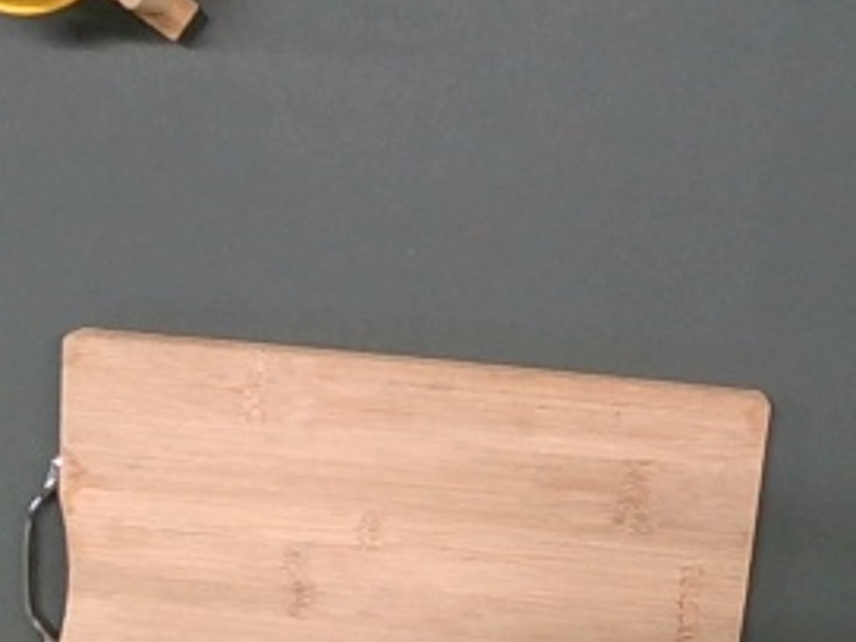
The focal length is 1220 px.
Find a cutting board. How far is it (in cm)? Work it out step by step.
Position in the image: (391, 593)
Edges: (72, 564), (742, 628)
Size in the image = √((742 − 72)² + (628 − 564)²) = 673 px
Actual size ≈ 32.4 cm
Distance from the camera = focal length × actual size / size in the image = 1220 × 32.4 / 673 = 58.7 cm
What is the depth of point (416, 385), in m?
0.57
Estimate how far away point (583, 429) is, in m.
0.57
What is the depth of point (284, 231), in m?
0.57
